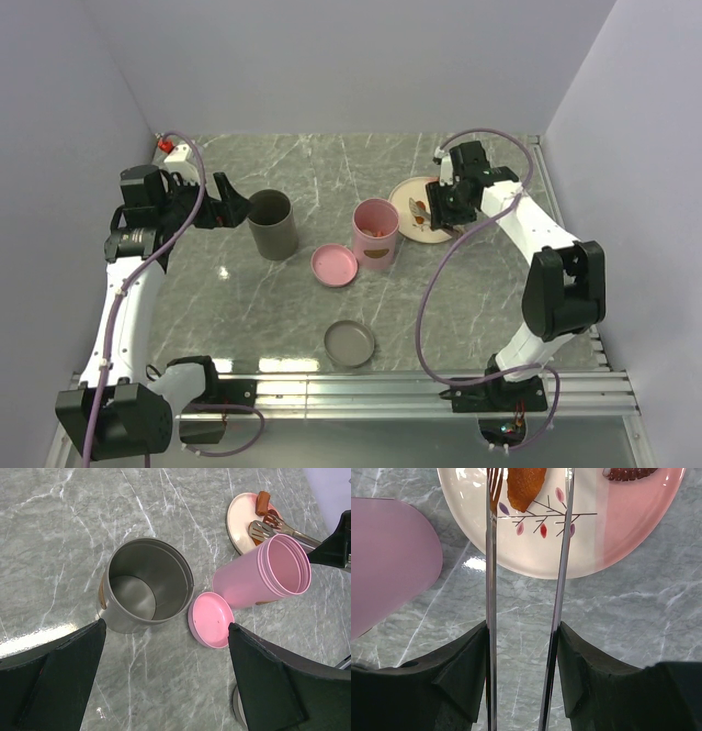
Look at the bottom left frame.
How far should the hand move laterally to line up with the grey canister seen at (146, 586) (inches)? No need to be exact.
It's 2 inches left.
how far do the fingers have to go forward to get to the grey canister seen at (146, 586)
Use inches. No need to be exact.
Approximately 8 inches.
